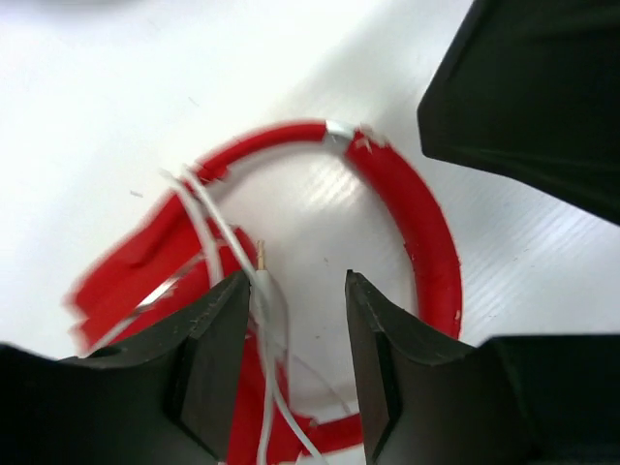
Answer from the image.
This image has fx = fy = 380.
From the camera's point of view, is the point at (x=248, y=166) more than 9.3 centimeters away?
yes
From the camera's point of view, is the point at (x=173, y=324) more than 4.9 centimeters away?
yes
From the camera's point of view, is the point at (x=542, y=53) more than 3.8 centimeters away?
yes
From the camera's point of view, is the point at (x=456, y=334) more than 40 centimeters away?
no
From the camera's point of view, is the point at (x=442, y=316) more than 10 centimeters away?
yes
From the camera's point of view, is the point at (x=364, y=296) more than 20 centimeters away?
no
